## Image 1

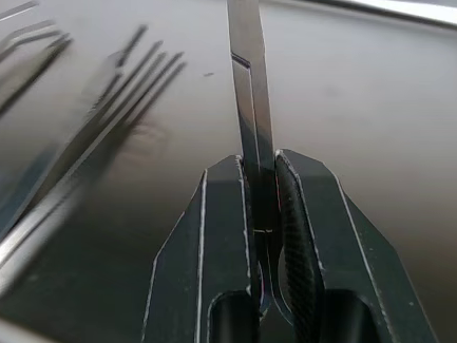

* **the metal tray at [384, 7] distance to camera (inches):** 6.6
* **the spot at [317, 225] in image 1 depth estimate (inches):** 2.7
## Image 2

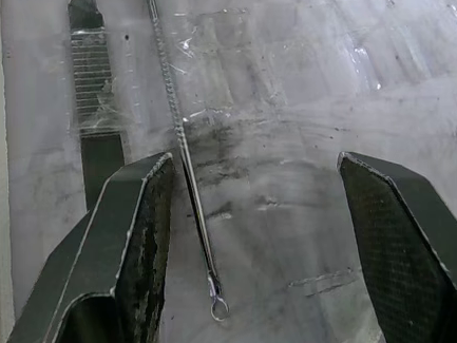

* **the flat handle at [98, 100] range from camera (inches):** 4.2
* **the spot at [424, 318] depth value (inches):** 2.6
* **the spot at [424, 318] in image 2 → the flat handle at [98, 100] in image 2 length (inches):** 3.5
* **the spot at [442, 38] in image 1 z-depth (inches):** 6.4
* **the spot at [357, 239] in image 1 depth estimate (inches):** 2.7
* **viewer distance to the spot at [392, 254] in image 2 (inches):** 3.0
